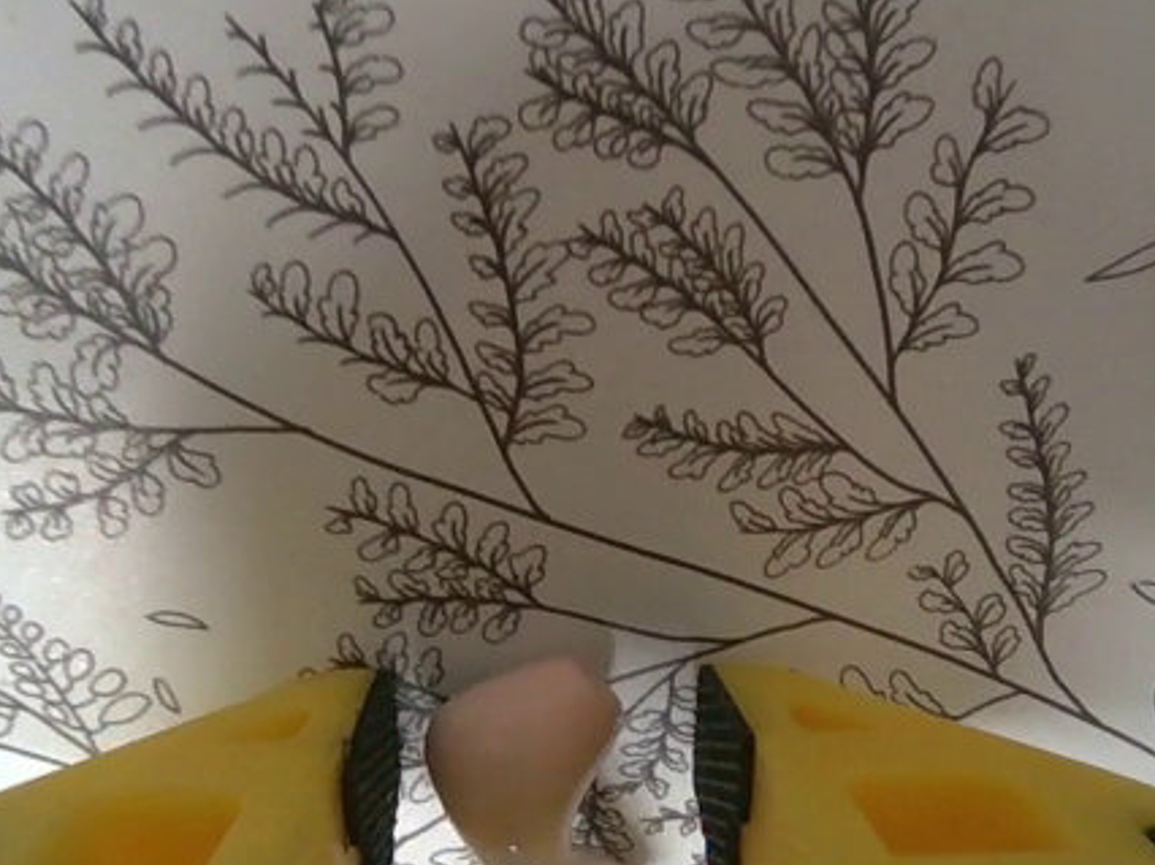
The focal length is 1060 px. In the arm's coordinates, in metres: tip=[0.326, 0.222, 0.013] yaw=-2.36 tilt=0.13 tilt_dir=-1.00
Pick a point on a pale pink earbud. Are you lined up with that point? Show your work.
Pale pink earbud: pixel (519, 741)
Where the gripper would land: (550, 717)
Gap right in the image ≈ -0.003 m
Gap up in the image ≈ 0.001 m
Image right, in the arm's axes = (cos(yaw), sin(yaw)) = (cos(-2.36), sin(-2.36)) = (-0.710, -0.704)
Image up, in the arm's axes = (-sin(yaw), cos(yaw)) = (0.704, -0.710)
Move = gap right × image right + gap up × image up = -0.003 × (-0.710, -0.704) + 0.001 × (0.704, -0.710) = (0.003, 0.001) m
New position = tip + move = (0.326, 0.222) + (0.003, 0.001) = (0.329, 0.223) m
Distance to move = √(0.003² + 0.001²) = 0.003 m
Lined up (within 0.02 m)? 0.003 < 0.02, so yes
